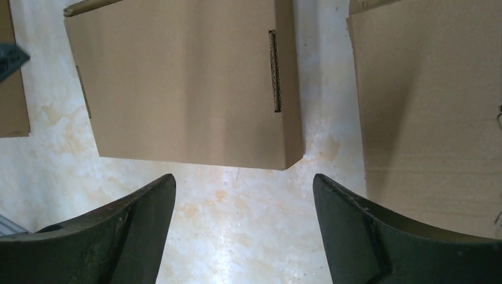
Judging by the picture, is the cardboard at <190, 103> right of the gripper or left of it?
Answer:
left
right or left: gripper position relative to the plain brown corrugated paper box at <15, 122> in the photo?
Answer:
right
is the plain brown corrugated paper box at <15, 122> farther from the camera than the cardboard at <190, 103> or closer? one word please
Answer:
farther
